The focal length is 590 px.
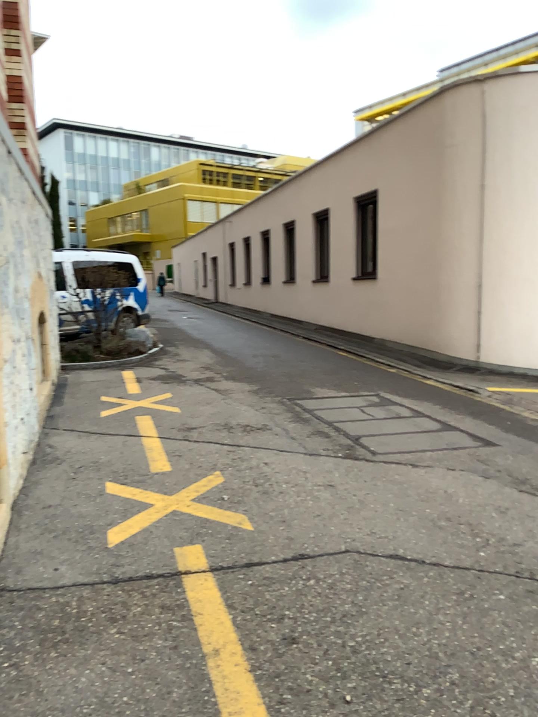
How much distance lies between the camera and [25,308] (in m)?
4.24

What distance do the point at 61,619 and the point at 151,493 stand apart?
1381 millimetres

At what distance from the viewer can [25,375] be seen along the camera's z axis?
411cm

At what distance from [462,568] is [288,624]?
3.29 feet

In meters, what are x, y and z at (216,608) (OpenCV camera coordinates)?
(-0.23, 1.11, 2.56)

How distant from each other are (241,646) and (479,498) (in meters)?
2.17

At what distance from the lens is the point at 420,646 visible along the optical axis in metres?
2.31

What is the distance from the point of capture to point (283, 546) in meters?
3.16

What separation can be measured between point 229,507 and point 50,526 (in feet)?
3.41

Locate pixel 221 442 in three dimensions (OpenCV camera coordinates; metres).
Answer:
(-0.39, 0.77, 4.95)

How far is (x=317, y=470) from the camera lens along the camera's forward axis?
4.36 metres

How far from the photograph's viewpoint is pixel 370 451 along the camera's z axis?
4.88 metres

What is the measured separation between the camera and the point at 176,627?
2418 millimetres

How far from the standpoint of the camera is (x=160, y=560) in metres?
2.95

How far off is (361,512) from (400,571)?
28.8 inches

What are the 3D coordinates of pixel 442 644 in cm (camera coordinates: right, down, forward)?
(69, 116, 233)

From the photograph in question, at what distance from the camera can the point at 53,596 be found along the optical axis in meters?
2.61
